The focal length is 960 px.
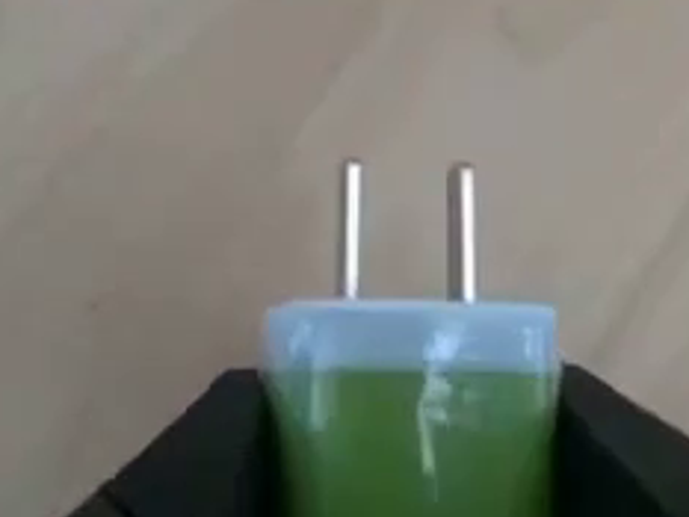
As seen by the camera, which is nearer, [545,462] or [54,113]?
[545,462]

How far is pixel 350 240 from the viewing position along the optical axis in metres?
0.12

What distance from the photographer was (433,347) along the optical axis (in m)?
0.09

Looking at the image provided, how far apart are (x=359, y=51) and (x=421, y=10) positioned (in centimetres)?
1.0

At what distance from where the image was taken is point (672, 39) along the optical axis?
12.9 centimetres

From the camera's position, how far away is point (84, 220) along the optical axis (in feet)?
0.40

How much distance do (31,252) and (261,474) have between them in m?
0.05

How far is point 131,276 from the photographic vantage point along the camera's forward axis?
120 mm

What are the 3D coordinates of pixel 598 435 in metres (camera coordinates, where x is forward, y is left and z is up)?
(0.086, -0.023, -0.016)

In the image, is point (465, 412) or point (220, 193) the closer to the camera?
point (465, 412)

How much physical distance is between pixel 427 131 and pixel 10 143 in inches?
2.11

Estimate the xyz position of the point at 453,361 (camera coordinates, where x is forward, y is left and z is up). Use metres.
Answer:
(0.090, -0.010, -0.010)

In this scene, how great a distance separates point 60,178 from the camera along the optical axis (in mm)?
121

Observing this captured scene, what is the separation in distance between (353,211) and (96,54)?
39mm

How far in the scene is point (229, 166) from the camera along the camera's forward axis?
4.84 inches

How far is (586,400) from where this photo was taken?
0.314 feet

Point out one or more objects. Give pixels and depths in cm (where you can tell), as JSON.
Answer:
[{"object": "small charger plug", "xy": [412, 462], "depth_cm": 8.9}, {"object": "prongs", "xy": [462, 237]}]

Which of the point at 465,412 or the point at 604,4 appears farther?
the point at 604,4
